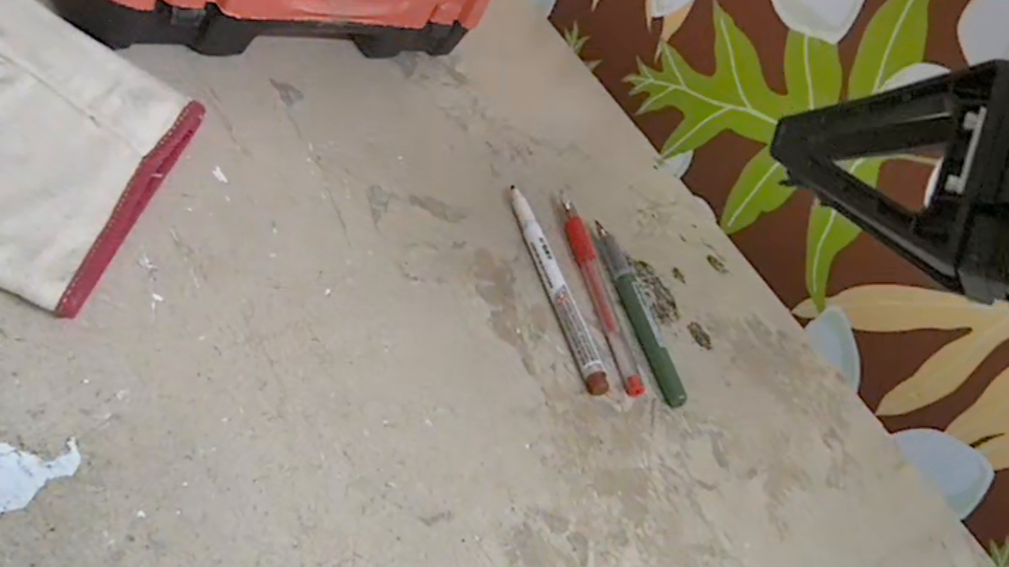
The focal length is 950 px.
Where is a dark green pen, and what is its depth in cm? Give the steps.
Pixel: (618, 265)
Edges: (602, 226), (676, 407)
Size in pixels = sqrt((676 - 602)**2 + (407 - 226)**2) = 196 px
Actual size ~ 11.4 cm
Distance = focal length * actual size / size in pixels = 950 * 11.4 / 196 = 55.3 cm
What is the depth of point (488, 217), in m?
0.51
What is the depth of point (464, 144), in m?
0.54
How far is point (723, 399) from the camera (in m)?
0.53
